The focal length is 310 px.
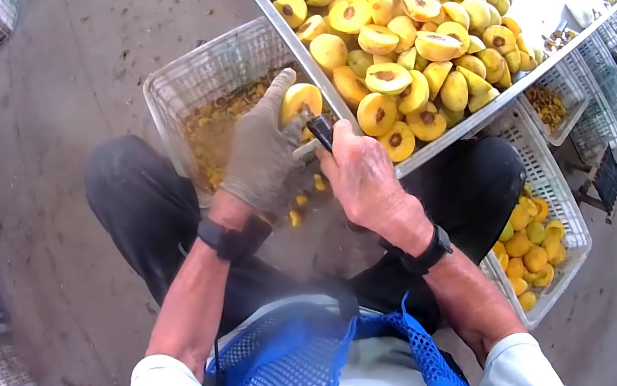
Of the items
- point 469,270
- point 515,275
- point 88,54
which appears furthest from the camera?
point 88,54

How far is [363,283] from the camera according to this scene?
50.2 centimetres

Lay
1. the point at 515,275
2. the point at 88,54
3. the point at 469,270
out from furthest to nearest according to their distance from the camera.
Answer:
the point at 88,54 > the point at 515,275 > the point at 469,270

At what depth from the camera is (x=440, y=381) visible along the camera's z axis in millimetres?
213

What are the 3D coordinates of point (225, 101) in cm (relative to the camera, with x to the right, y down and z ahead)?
(-24.7, -26.5, 85.5)

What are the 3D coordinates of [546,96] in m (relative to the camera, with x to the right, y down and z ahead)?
(0.848, -0.317, 0.812)

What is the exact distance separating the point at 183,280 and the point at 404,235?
251 mm

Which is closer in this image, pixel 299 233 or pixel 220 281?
pixel 220 281

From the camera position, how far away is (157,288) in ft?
1.237

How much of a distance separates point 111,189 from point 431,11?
0.576 meters

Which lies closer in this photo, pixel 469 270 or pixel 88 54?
pixel 469 270

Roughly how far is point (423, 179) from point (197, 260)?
384mm

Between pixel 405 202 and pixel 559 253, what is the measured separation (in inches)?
28.59

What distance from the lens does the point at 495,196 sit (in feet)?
1.419

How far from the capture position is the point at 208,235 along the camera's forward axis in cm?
32.2

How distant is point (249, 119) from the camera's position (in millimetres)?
326

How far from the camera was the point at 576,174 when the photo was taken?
93.1cm

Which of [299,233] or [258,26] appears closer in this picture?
[258,26]

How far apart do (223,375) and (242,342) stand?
0.203 feet

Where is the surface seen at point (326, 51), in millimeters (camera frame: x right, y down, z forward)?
(29, -225, 456)

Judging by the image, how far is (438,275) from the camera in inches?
12.86

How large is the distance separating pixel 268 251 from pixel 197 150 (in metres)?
0.344

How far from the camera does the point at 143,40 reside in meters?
0.933
